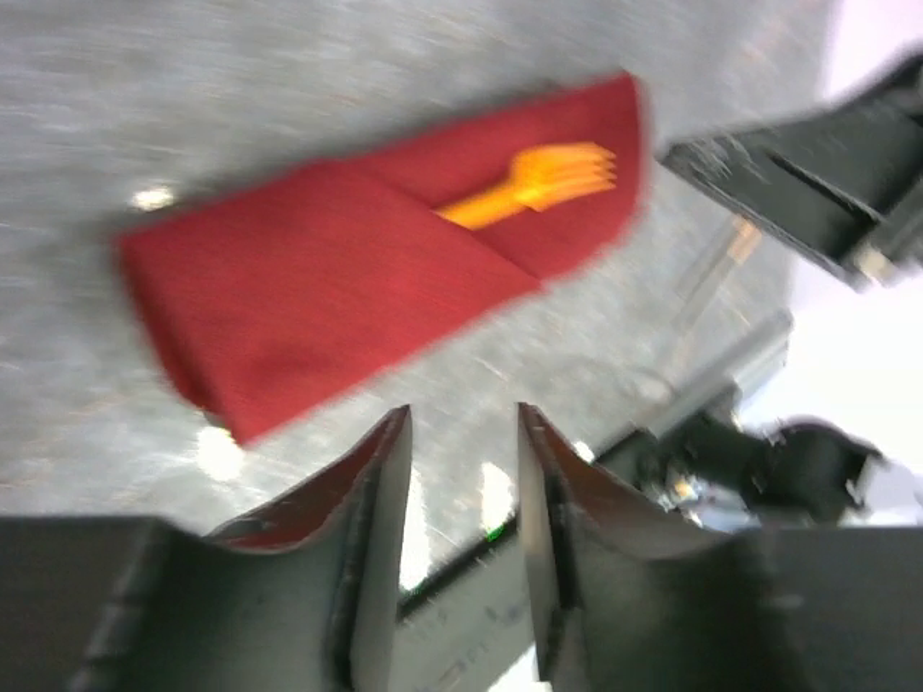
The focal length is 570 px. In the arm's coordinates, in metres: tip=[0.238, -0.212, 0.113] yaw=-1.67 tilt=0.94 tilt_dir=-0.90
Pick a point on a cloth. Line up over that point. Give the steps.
Cloth: pixel (280, 291)
Where the gripper would land: (312, 357)
Error right in the image ≈ -0.011 m
Error up in the image ≈ 0.025 m
Image right, in the arm's axes = (cos(yaw), sin(yaw)) = (cos(-1.67), sin(-1.67)) = (-0.099, -0.995)
Image up, in the arm's axes = (-sin(yaw), cos(yaw)) = (0.995, -0.099)
Move = error right × image right + error up × image up = -0.011 × (-0.099, -0.995) + 0.025 × (0.995, -0.099) = (0.026, 0.008) m
Target = tip + move = (0.238, -0.212) + (0.026, 0.008) = (0.264, -0.204) m
Distance to move = √(0.026² + 0.008²) = 0.027 m
Lined up before the move (within 0.02 m)? 0.027 ≥ 0.02, so no
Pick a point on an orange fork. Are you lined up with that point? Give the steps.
Orange fork: pixel (553, 173)
Where the gripper would land: (312, 357)
Error right in the image ≈ 0.126 m
Error up in the image ≈ 0.065 m
Image right, in the arm's axes = (cos(yaw), sin(yaw)) = (cos(-1.67), sin(-1.67)) = (-0.099, -0.995)
Image up, in the arm's axes = (-sin(yaw), cos(yaw)) = (0.995, -0.099)
Move = error right × image right + error up × image up = 0.126 × (-0.099, -0.995) + 0.065 × (0.995, -0.099) = (0.052, -0.132) m
Target = tip + move = (0.238, -0.212) + (0.052, -0.132) = (0.290, -0.344) m
Distance to move = √(0.052² + (-0.132)²) = 0.142 m
Lined up (within 0.02 m)? 0.142 ≥ 0.02, so no
